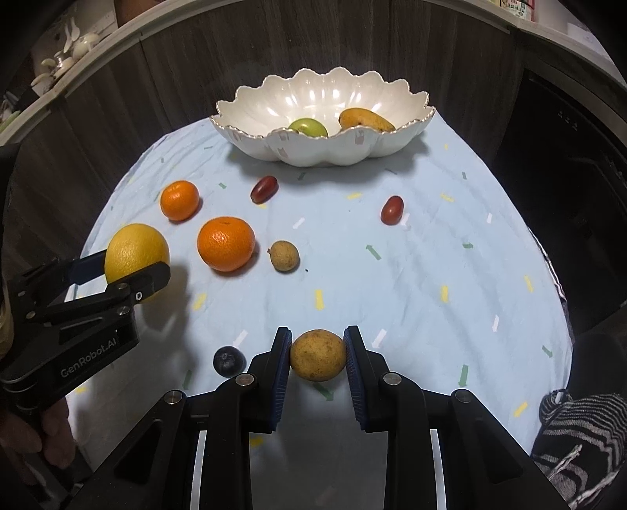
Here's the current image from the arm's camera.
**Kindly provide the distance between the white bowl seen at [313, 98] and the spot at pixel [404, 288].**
13.8 inches

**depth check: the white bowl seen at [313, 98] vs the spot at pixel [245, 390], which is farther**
The white bowl seen at [313, 98]

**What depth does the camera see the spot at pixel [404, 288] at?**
6.7 inches

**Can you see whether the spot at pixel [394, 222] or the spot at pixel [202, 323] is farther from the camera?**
The spot at pixel [394, 222]

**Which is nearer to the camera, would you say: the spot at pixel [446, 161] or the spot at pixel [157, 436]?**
The spot at pixel [157, 436]

